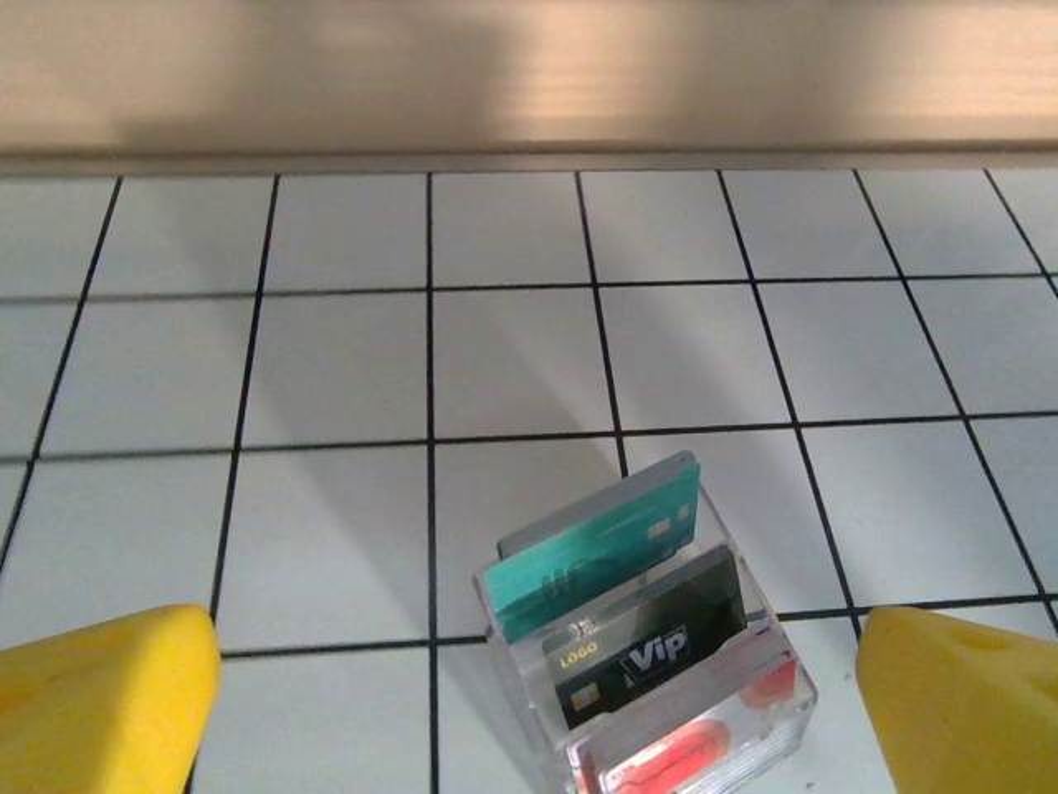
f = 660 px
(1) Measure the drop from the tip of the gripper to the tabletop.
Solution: About 8.4 in
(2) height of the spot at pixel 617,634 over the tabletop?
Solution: About 2.2 in
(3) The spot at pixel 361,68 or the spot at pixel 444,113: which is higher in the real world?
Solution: The spot at pixel 361,68
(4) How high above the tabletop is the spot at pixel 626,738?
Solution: About 2.1 in
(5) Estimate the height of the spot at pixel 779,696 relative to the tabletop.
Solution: About 1.7 in
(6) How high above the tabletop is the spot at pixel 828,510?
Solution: About 0.0 in
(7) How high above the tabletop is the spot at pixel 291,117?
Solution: About 0.6 in
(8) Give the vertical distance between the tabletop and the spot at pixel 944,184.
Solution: About 0.0 in
